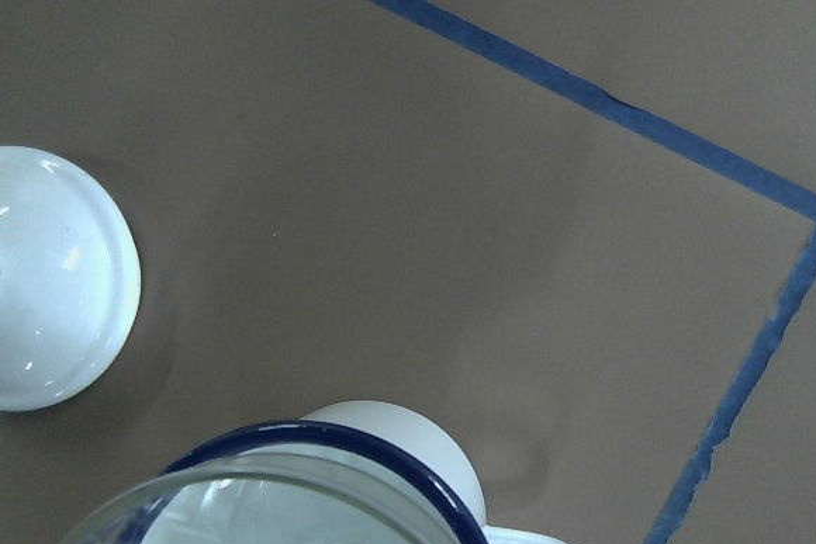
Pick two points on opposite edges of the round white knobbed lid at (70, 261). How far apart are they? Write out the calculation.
Real size: about 9.6 cm
Endpoints: (70, 163), (70, 397)
Size in pixels = 397 - 163 = 234 px
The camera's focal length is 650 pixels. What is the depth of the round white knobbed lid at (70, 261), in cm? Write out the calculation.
Depth = focal length * real size / size in pixels = 650 * 9.6 / 234 = 26.7 cm
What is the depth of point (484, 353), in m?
0.268
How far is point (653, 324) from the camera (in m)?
0.263
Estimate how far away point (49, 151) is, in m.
0.276
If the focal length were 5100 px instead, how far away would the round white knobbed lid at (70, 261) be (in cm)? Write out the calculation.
Depth = focal length * real size / size in pixels = 5100 * 9.6 / 234 = 209.2 cm
